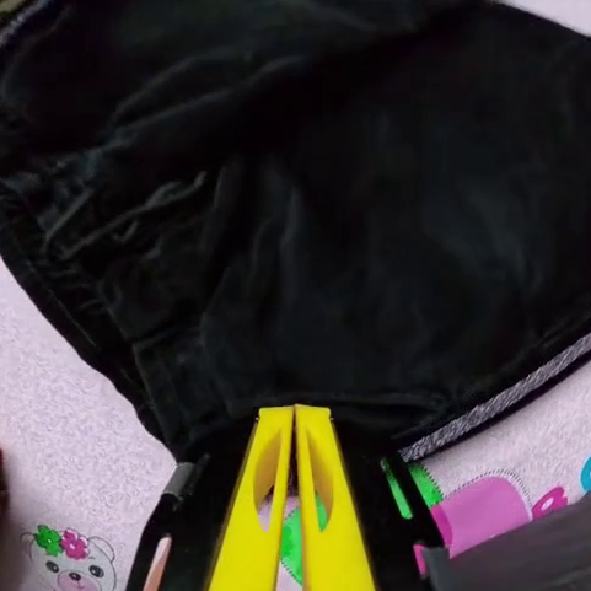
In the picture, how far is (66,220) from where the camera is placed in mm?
221

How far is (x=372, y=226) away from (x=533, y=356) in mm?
171

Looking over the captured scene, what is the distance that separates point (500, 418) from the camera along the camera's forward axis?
248mm

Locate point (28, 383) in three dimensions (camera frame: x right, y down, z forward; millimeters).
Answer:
(-252, 64, 262)

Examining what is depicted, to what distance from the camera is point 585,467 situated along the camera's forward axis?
255 mm

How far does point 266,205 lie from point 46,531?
38.5cm

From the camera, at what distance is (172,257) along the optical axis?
24.6 centimetres

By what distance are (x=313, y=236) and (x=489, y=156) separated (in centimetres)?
17.4

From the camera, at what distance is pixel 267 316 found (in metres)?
0.258

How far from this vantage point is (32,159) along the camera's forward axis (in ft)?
0.711

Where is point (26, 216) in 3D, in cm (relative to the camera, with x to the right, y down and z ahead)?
(-20.0, -7.7, 22.4)

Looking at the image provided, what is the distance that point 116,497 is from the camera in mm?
253

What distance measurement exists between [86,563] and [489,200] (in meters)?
0.520

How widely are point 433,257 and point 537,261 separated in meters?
0.103

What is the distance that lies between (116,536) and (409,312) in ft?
1.104

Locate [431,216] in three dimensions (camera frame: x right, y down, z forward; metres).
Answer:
(0.105, -0.066, 0.267)

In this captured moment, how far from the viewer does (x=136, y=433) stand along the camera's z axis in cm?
26.0

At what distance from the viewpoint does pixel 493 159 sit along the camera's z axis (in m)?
0.275
